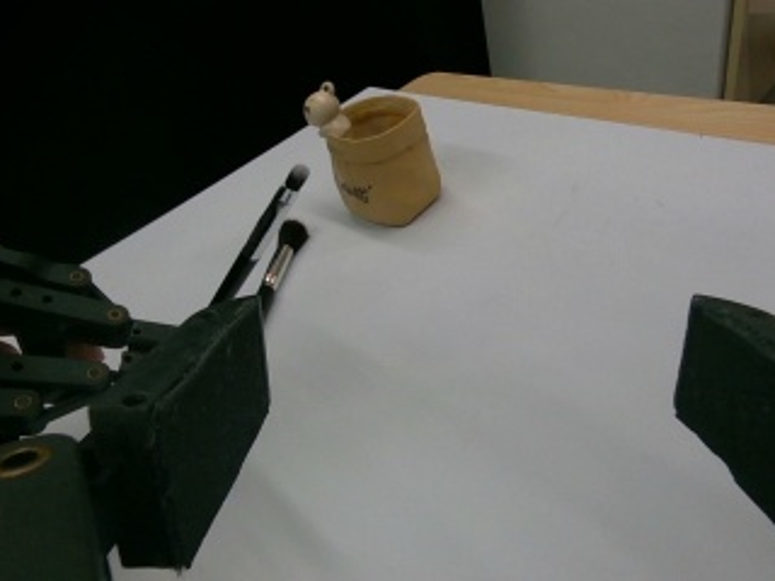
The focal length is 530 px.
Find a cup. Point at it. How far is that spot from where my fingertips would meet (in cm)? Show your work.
Where the fingertips would meet: pixel (466, 330), depth ~ 11.2 cm
Cup: pixel (383, 158), depth ~ 36.9 cm
Ahead = object depth - fingertip depth = 36.9 - 11.2 = 25.7 cm
Right of the fingertips ~ -3.7 cm
Down from the fingertips ~ -10.2 cm
Total distance = sqrt(ahead**2 + right**2 + down**2) = sqrt(25.7**2 + (-3.7)**2 + (-10.2)**2) = 27.9 cm
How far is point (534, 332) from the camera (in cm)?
29.5
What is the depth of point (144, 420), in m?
0.062
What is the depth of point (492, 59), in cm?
171.3
